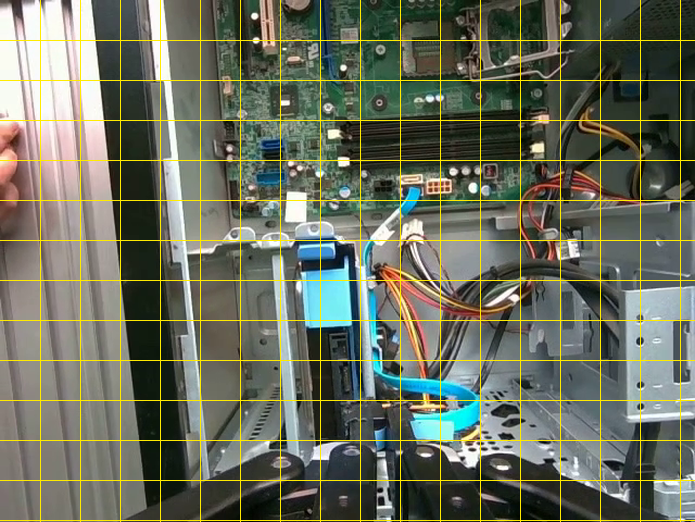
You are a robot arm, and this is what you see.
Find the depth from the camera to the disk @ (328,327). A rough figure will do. approximately 204 mm
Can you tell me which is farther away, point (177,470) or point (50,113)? point (50,113)
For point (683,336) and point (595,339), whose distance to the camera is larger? point (595,339)
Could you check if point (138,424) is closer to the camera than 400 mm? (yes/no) yes
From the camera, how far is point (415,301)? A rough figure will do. approximately 346 mm
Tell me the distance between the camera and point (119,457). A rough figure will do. approximately 375 mm
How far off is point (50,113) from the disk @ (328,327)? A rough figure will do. approximately 320 mm
